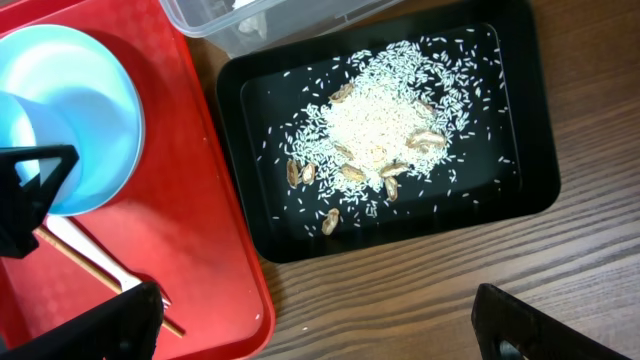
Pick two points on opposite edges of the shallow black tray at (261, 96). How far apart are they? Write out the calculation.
Physical size ≈ 27.3 cm
Opposite edges: (228, 163), (544, 98)
Apparent size = √((544 - 228)² + (163 - 98)²) = 323 px
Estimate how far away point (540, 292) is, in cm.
31.6
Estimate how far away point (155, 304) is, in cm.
9.1
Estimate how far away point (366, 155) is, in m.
0.311
